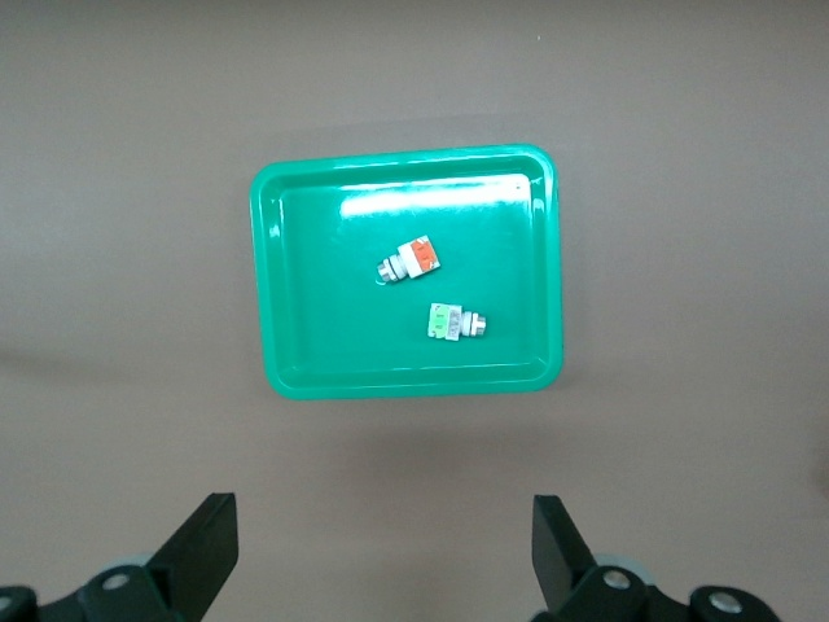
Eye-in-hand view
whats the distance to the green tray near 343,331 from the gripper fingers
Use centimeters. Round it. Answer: 43
